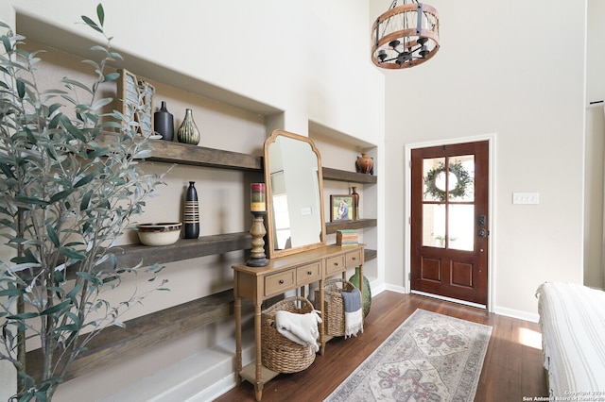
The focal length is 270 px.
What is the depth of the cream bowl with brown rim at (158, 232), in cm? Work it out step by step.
Endpoints: (136, 233), (181, 231)
True size ≈ 26.2 cm
Size in pixels = √((181 − 136)² + (233 − 231)²) = 45 px
Depth = focal length × true size / size in pixels = 270 × 26.2 / 45 = 157.2 cm
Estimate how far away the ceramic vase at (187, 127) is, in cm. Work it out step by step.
Endpoints: (188, 108), (188, 144)
True size ≈ 24.1 cm
Size in pixels = 144 − 108 = 36 px
Depth = focal length × true size / size in pixels = 270 × 24.1 / 36 = 180.8 cm
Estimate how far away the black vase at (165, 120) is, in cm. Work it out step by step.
Endpoints: (164, 100), (164, 140)
True size ≈ 24.9 cm
Size in pixels = 140 − 100 = 40 px
Depth = focal length × true size / size in pixels = 270 × 24.9 / 40 = 168.1 cm
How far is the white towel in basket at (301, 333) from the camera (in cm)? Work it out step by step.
Endpoints: (274, 321), (321, 321)
True size ≈ 32.8 cm
Size in pixels = 321 − 274 = 47 px
Depth = focal length × true size / size in pixels = 270 × 32.8 / 47 = 188.4 cm
